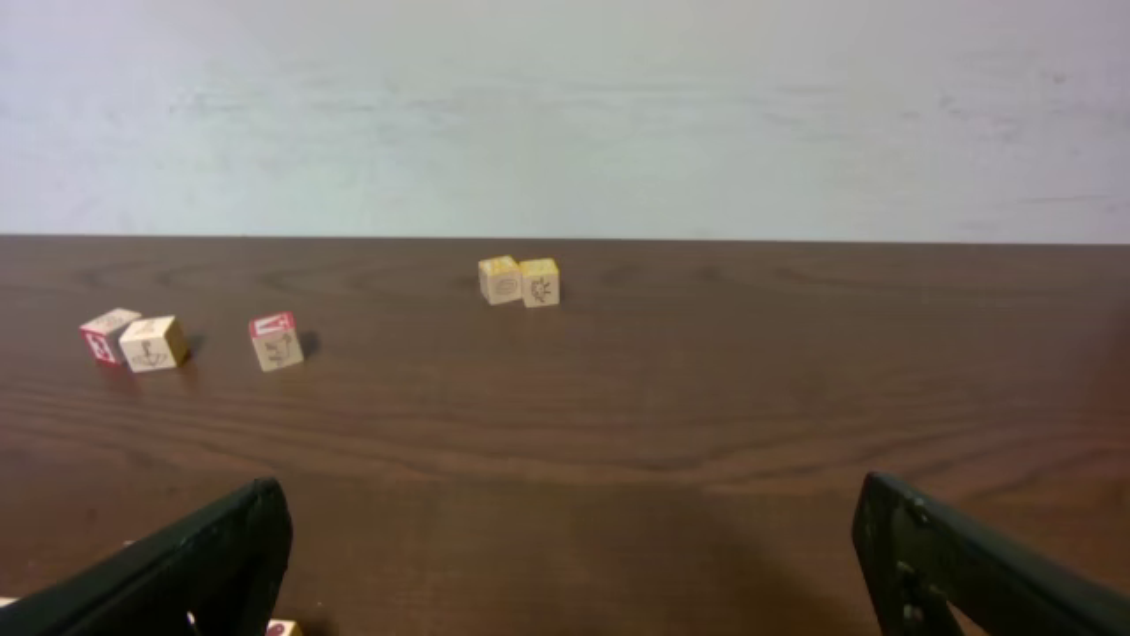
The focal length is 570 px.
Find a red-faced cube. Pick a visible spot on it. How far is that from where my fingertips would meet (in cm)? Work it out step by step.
Where the fingertips would meet: at (558, 526), depth ~ 9.5 cm
Red-faced cube: at (103, 329), depth ~ 41.3 cm
Forward = object depth - fingertip depth = 41.3 - 9.5 = 31.8 cm
Right of the fingertips ~ -33.2 cm
Down from the fingertips ~ -2.5 cm
Total distance = sqrt(forward**2 + right**2 + down**2) = sqrt(31.8**2 + (-33.2)**2 + (-2.5)**2) = 46.0 cm
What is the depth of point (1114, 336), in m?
0.432
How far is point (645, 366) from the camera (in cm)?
41.2
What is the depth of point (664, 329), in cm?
45.4
